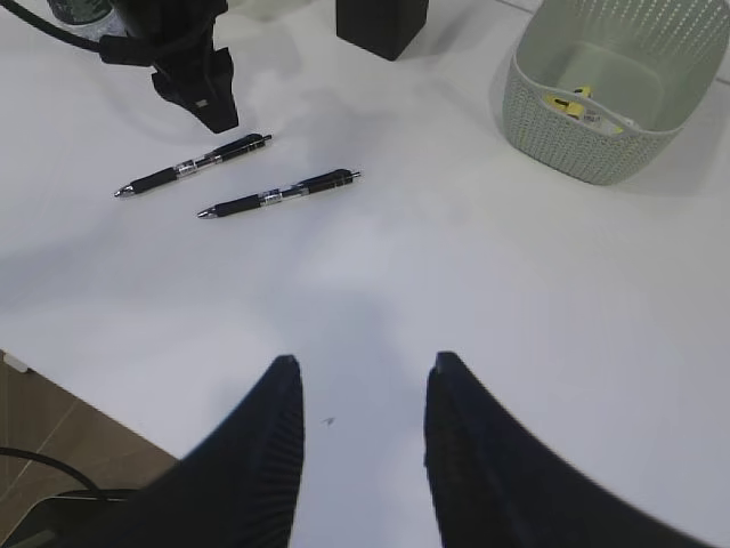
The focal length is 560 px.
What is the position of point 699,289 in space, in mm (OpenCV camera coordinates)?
(274, 31, 465)

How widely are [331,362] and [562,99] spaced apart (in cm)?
27.1

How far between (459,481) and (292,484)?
3.2cm

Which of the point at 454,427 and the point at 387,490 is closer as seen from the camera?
the point at 454,427

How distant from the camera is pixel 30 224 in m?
0.481

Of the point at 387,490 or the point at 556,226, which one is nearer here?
the point at 387,490

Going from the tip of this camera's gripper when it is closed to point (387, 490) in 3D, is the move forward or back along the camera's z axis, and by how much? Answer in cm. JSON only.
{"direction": "forward", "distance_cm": 26.4}

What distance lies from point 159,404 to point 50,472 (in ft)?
2.848

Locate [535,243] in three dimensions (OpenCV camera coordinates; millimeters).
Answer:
(145, -7, 483)

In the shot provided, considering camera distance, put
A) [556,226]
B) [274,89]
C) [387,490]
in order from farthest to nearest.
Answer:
[274,89], [556,226], [387,490]

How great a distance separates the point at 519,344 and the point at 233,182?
0.932 ft

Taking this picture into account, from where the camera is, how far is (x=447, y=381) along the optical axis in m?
0.102

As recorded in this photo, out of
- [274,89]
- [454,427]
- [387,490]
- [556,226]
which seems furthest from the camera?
[274,89]

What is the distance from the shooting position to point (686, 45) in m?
0.545

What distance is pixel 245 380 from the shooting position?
0.420 m

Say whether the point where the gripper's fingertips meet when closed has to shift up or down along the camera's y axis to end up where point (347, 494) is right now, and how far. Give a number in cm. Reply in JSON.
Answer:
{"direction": "down", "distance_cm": 14.0}

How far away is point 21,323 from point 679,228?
55.0 cm

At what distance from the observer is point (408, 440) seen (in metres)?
0.401

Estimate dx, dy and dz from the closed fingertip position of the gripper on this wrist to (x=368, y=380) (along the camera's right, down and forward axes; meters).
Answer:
(0.003, 0.072, 0.300)

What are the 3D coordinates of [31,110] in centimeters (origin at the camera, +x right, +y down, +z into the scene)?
(-32.3, -13.6, 54.2)

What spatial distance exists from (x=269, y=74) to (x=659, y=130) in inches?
14.93

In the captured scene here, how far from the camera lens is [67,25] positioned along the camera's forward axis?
1.846ft

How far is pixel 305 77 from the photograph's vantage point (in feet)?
1.884

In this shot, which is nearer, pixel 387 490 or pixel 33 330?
pixel 387 490

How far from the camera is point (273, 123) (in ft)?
1.781

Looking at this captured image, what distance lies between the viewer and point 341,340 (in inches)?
17.16

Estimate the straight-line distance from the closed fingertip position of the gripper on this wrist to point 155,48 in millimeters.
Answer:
280
